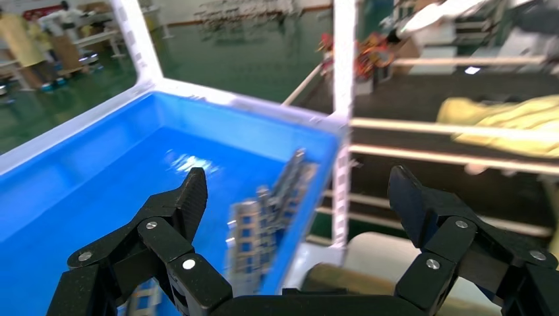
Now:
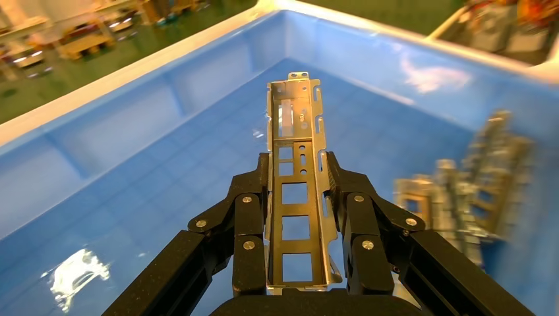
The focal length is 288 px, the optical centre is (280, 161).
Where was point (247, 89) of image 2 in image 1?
[128, 156]
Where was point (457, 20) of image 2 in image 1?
[319, 73]
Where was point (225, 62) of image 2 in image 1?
[106, 138]
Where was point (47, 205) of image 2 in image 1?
out of view
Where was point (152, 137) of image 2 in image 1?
[43, 207]
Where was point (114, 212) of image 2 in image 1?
[9, 274]
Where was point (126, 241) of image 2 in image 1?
[23, 292]
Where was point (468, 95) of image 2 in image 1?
[282, 141]
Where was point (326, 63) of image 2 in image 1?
[192, 128]
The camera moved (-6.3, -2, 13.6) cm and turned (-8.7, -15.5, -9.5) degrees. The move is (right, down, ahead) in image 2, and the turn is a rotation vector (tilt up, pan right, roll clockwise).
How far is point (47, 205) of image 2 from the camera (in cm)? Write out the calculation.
In image 1: out of view, so can't triangulate
Depth by eye ~ 25.8 cm
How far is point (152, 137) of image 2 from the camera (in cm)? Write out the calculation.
In image 1: (43, 207)
Lens distortion: small
With the camera's turn undone = (43, 207) rotated by (8.7, 15.5, 9.5) degrees = (152, 132)
Disparity in y = 132 - 137 = -5 px, too small to triangulate
Depth by eye ~ 31.1 cm
